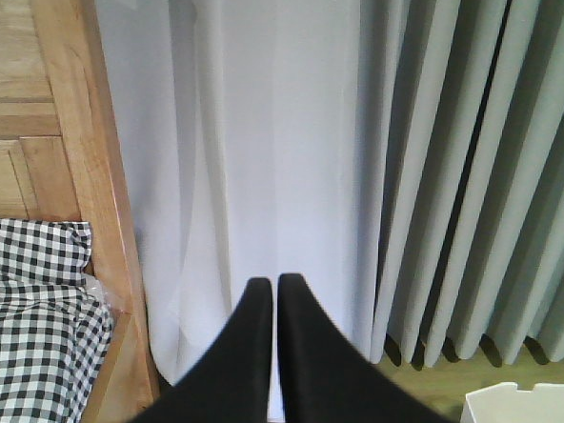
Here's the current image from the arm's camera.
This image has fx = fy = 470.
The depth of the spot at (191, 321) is 94 cm.
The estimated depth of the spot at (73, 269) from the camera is 77 cm.
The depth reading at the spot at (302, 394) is 7 cm.
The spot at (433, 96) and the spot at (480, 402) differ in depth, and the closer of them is the spot at (480, 402).
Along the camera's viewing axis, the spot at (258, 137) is 81 cm out.
